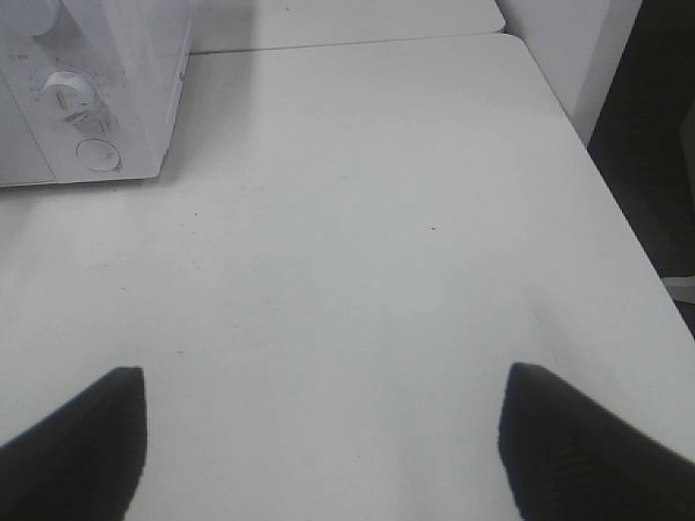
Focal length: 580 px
For the TCP to aim directly at the round knob located at column 70, row 95, the required in-plane correction is 7 in left and 1 in up.
To bring the tool in line with the round button located at column 98, row 156, nudge it left.
In the pointing direction, the distance still to close between the jaws and the round button located at column 98, row 156 is 16 in.
